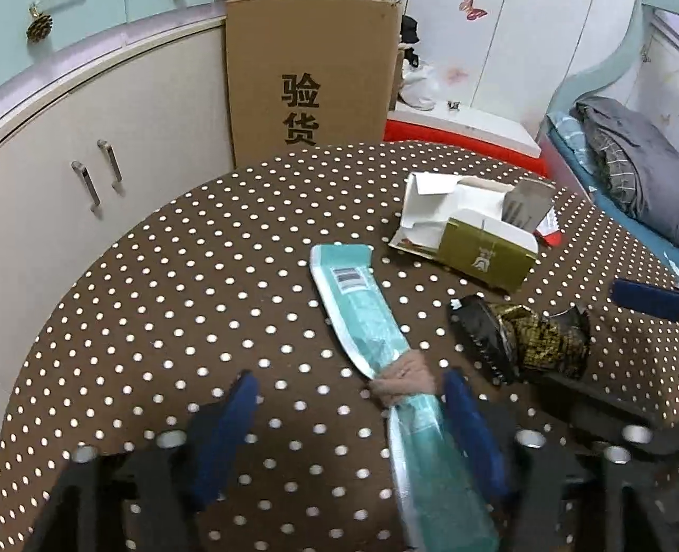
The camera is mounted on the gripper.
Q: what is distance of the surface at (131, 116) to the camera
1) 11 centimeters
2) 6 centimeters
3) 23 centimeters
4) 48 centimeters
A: 4
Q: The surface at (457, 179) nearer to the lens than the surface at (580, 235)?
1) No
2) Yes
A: 2
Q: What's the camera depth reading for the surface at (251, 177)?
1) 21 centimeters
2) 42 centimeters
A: 1
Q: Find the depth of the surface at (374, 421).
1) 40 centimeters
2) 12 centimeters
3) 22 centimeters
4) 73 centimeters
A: 2
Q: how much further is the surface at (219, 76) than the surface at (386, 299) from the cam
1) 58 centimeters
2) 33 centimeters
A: 1
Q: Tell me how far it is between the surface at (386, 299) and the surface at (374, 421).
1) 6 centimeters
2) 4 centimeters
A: 1
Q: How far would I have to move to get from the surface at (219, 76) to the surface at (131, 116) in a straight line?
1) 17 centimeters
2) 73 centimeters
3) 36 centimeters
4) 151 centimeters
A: 3
